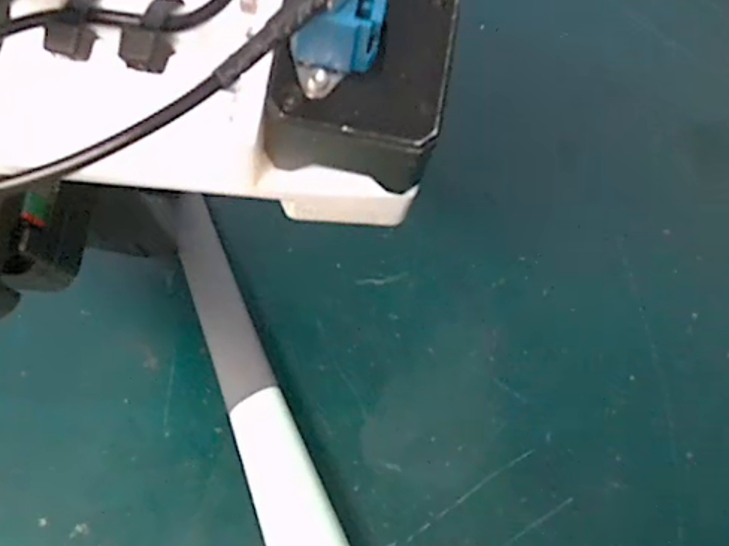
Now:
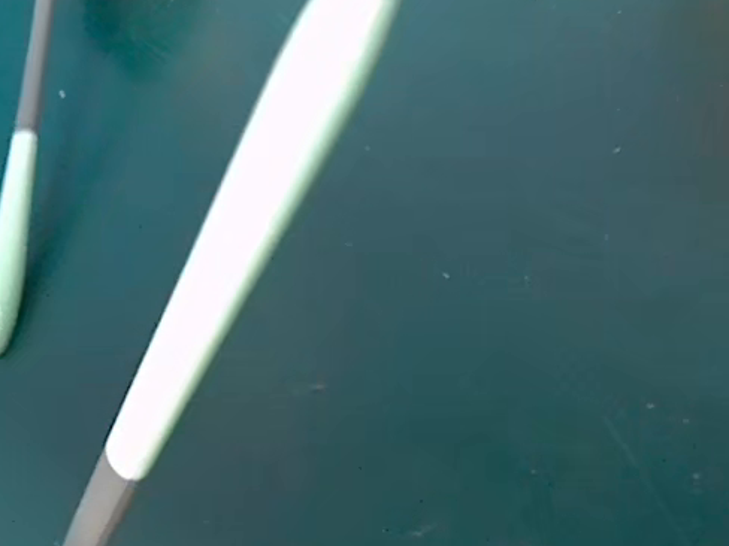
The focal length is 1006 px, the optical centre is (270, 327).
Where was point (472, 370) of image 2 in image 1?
[487, 134]
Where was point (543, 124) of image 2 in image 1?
out of view
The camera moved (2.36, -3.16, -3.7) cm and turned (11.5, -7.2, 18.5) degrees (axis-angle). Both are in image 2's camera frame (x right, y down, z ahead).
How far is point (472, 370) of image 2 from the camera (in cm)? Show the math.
Match in image 1: (487, 134)
Lens distortion: small, but non-square pixels can throw off triangulation
Depth ≈ 33.5 cm
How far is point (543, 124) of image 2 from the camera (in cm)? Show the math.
Match in image 1: out of view, so can't triangulate
Depth ≈ 37.1 cm
